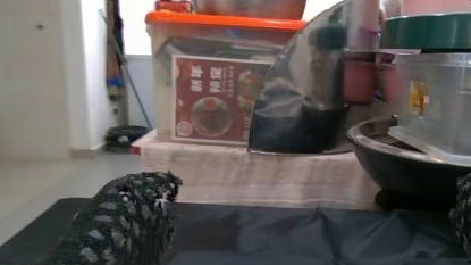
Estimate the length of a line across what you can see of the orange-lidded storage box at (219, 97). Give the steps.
True span: about 26.1 cm
Edges: (216, 142), (225, 17)
Span in pixels = sqrt((225 - 216)^2 + (142 - 17)^2) = 125 px
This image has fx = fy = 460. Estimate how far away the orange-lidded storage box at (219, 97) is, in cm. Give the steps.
Depth = focal length * true span / span in pixels = 460 * 26.1 / 125 = 96.0 cm
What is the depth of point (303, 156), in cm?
96.5
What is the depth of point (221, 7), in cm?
98.3
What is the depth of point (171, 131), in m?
1.000
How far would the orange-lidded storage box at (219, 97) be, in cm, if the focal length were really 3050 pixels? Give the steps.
Depth = focal length * true span / span in pixels = 3050 * 26.1 / 125 = 636.8 cm
